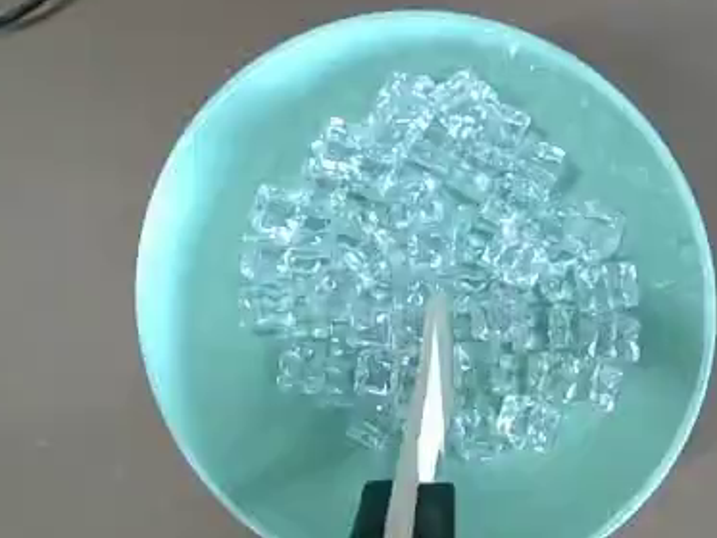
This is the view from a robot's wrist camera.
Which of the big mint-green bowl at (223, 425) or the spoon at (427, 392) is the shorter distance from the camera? The spoon
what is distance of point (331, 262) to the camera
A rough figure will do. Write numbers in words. Thirty-two centimetres
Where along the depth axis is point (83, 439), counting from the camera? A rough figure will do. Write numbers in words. Forty-one centimetres
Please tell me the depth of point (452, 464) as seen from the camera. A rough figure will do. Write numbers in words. Thirty-one centimetres
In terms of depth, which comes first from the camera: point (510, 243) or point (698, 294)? Point (698, 294)
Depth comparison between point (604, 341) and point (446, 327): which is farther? Point (604, 341)
